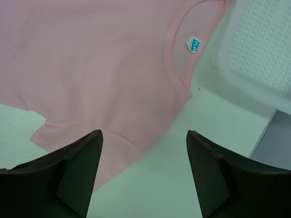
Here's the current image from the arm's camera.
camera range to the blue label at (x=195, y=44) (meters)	0.312
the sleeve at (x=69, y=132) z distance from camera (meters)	0.310
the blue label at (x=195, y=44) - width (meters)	0.024
